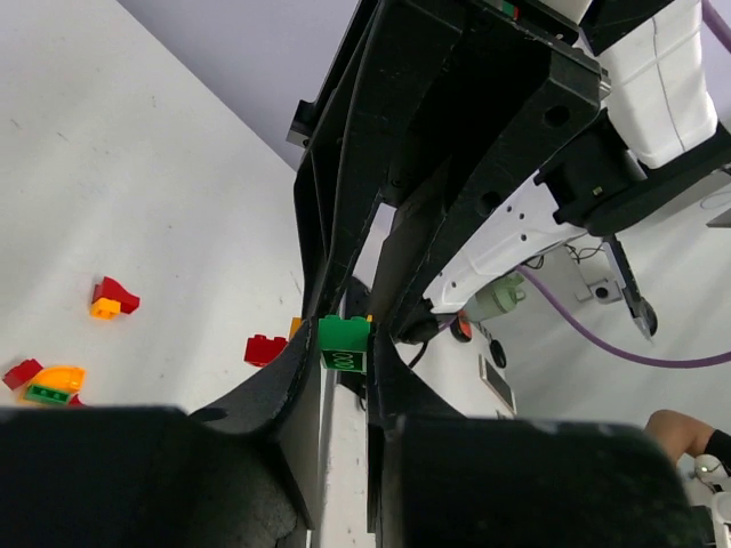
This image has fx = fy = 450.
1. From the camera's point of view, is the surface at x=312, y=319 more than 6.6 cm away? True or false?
true
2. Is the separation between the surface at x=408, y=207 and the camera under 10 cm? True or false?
false
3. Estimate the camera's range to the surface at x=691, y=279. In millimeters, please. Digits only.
978
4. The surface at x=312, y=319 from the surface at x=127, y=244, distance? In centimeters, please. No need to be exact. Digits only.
34
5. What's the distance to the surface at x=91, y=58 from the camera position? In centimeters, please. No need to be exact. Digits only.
48
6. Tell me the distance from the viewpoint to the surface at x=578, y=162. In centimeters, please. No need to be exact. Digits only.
41
